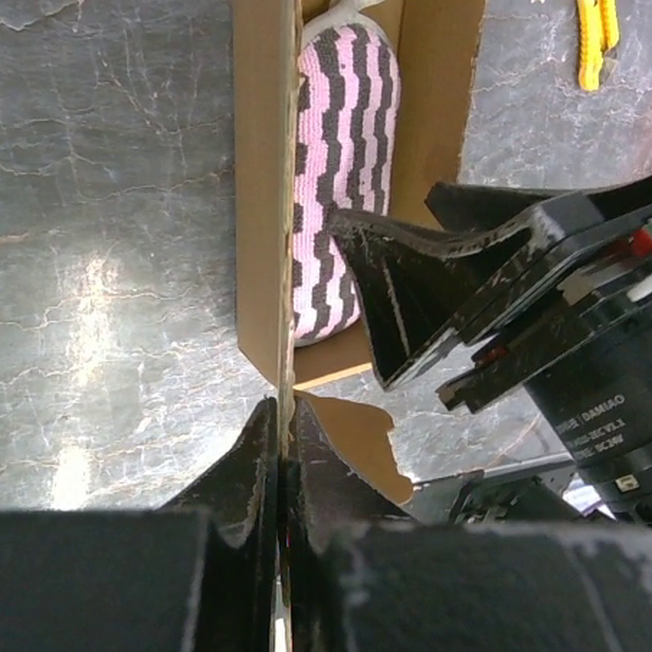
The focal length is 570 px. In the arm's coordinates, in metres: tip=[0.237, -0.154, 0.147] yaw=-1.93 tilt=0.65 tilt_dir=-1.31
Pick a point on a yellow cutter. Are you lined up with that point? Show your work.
Yellow cutter: at (600, 33)
Going straight down, the gripper lands at: (120, 256)
Gap right in the image ~ 0.304 m
Gap up in the image ~ 0.085 m
Image right, in the arm's axes = (cos(yaw), sin(yaw)) = (cos(-1.93), sin(-1.93)) = (-0.352, -0.936)
Image up, in the arm's axes = (-sin(yaw), cos(yaw)) = (0.936, -0.352)
Move = gap right * image right + gap up * image up = 0.304 * (-0.352, -0.936) + 0.085 * (0.936, -0.352) = (-0.027, -0.314) m
Target = tip + move = (0.237, -0.154) + (-0.027, -0.314) = (0.210, -0.468) m
Distance to move = sqrt((-0.027)**2 + (-0.314)**2) = 0.315 m
Lined up (within 0.02 m)? 0.315 >= 0.02, so no
